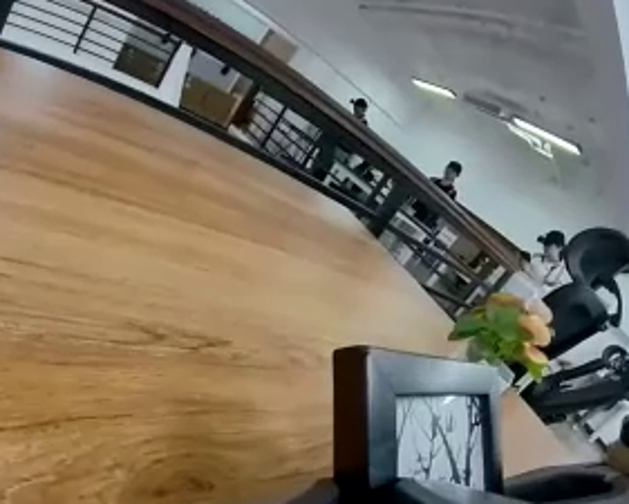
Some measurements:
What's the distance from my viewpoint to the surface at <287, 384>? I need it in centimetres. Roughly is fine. About 22 centimetres.
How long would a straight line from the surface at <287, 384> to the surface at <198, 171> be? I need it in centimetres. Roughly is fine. About 38 centimetres.
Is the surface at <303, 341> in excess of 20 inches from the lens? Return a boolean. False
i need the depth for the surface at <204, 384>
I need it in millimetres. About 178 millimetres.
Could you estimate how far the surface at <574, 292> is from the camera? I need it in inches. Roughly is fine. About 23 inches.
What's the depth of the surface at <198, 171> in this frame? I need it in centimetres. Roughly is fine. About 49 centimetres.
